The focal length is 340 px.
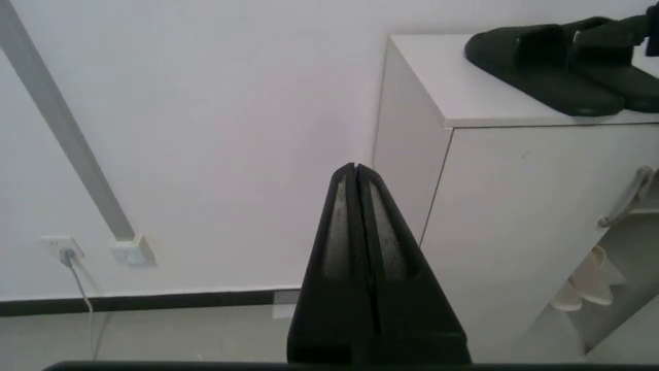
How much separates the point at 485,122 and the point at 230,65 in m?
0.382

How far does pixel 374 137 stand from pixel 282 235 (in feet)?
1.013

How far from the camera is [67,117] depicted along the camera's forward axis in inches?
21.41

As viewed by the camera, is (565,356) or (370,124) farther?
(565,356)

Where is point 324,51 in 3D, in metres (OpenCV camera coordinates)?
(-0.005, -0.208, 0.510)

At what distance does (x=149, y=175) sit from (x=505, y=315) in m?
0.663

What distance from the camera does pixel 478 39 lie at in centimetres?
40.6

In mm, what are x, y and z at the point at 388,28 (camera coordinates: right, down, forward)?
(89, -235, 495)

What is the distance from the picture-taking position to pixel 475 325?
0.552 m

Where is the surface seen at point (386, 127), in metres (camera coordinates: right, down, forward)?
(0.091, -0.096, 0.525)

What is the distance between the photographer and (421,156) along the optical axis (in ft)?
1.219

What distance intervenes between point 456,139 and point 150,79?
46.1cm

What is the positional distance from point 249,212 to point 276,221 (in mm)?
60

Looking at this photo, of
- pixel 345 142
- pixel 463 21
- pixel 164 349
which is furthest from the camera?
pixel 164 349

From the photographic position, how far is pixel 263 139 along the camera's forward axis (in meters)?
0.598

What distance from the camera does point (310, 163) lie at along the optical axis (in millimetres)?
636

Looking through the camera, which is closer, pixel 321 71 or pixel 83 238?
pixel 321 71

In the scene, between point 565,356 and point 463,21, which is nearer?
point 463,21

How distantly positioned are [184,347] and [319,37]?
0.789m

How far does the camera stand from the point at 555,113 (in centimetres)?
30.6

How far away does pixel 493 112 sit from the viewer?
0.301m

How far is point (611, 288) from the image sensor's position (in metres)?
0.663

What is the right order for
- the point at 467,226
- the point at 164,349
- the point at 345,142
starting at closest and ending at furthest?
the point at 467,226 → the point at 345,142 → the point at 164,349
